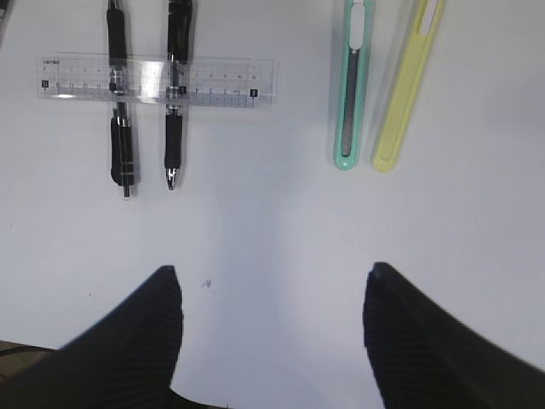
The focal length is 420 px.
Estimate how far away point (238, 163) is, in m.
0.305
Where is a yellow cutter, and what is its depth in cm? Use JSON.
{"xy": [407, 85], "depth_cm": 28.0}
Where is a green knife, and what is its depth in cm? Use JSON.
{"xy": [353, 85], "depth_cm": 28.3}
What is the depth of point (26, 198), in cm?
32.5
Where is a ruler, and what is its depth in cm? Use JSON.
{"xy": [157, 83], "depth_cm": 29.9}
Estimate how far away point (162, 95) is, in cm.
29.9
